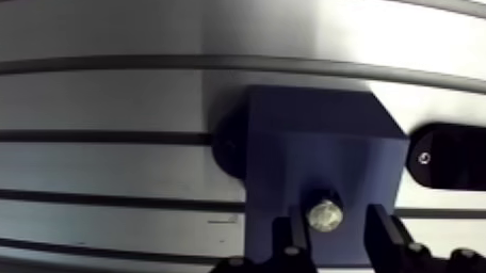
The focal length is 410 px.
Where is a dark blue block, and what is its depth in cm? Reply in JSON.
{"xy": [327, 141], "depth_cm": 18.0}
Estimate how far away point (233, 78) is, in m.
0.24
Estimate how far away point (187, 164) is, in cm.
26.4
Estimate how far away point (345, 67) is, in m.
0.24
